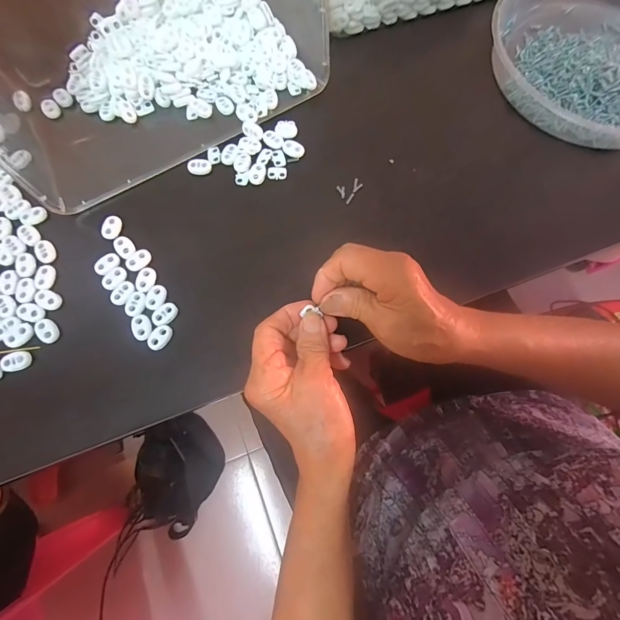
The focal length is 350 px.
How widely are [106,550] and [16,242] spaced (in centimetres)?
83.7

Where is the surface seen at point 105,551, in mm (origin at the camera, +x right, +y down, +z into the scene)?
(-480, 565, 817)

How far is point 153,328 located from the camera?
29.6 centimetres

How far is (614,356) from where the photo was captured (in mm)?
251

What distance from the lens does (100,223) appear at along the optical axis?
1.053ft

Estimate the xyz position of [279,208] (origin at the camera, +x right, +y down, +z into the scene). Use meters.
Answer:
(-0.030, -0.101, 0.349)

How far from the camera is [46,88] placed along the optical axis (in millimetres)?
354

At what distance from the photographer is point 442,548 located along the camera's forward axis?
245 millimetres

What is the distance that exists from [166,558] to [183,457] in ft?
0.882

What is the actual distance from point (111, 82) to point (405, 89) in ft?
1.007

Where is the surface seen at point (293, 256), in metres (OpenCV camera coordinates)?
(-0.017, -0.055, 0.359)

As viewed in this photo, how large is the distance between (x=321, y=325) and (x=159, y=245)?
0.174 meters

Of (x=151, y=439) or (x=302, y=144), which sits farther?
(x=151, y=439)

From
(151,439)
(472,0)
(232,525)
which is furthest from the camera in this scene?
(232,525)

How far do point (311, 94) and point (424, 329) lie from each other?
0.283 metres

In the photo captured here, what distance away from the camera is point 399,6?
38.3cm

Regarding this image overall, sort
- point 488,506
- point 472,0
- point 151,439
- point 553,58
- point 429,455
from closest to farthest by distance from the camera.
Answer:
point 488,506
point 429,455
point 553,58
point 472,0
point 151,439

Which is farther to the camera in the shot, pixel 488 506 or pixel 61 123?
pixel 61 123

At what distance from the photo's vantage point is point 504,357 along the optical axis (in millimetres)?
250

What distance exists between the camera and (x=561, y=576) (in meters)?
0.193

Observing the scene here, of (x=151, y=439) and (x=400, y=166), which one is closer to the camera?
(x=400, y=166)

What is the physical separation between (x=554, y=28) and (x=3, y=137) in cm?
60.2

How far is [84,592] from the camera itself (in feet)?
2.404
